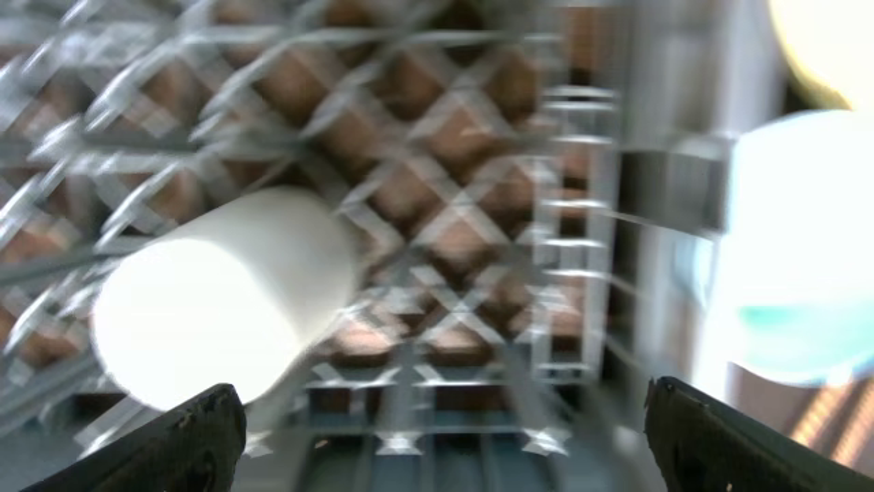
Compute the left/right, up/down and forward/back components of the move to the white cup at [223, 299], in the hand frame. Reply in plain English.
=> 6.3 cm to the left, 0.1 cm up and 3.8 cm forward to reach the white cup at [223, 299].
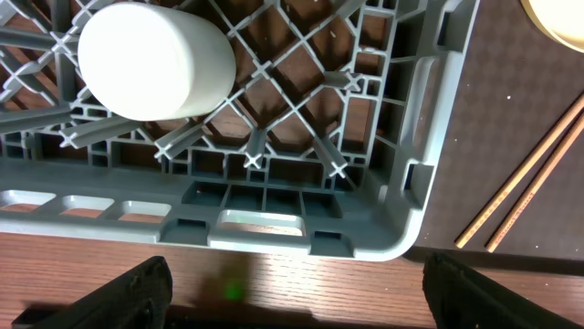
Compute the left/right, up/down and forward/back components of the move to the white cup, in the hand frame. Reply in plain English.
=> 6.6 cm to the left, 5.5 cm up and 8.2 cm forward to reach the white cup.
